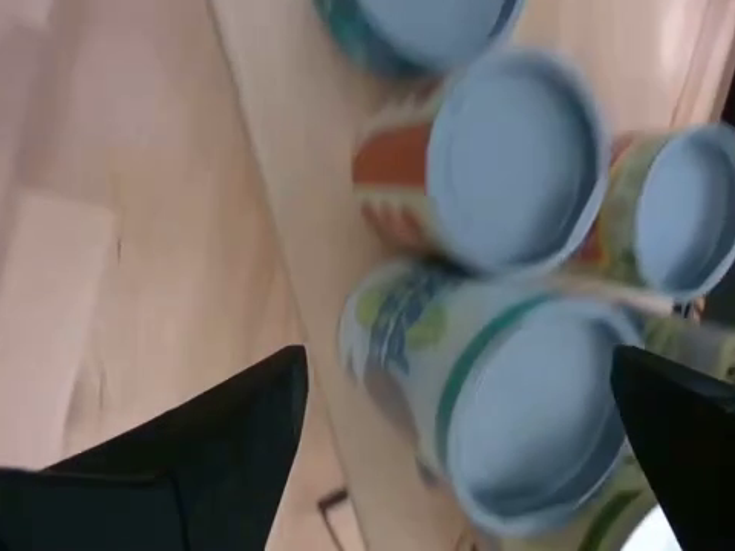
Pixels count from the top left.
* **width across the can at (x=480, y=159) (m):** 0.08
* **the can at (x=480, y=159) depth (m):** 0.14
